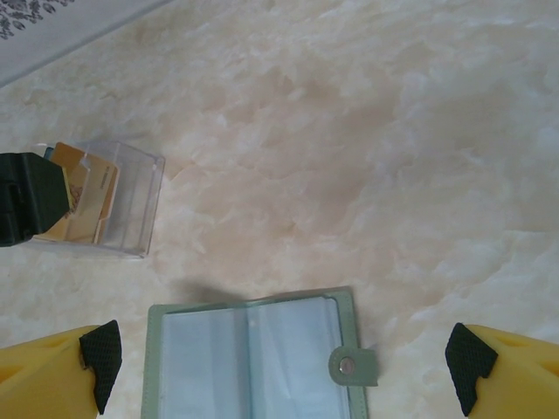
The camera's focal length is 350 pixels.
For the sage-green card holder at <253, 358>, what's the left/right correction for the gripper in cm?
1.9 cm left
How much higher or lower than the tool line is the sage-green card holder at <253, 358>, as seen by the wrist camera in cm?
13.4 cm down
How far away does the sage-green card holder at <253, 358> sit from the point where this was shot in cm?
approximately 25.3 cm
